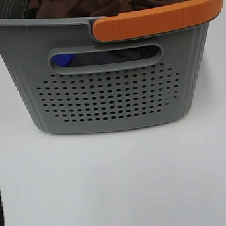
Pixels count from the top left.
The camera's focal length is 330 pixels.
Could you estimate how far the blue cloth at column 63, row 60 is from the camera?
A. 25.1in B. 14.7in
B
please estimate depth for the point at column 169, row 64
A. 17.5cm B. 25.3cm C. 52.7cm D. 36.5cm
D
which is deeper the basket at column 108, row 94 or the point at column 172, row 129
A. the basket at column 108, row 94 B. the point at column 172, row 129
B
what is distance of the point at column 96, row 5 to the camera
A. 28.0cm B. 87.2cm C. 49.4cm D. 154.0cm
C
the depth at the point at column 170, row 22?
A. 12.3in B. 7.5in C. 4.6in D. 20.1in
A
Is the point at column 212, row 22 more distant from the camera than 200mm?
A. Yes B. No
A
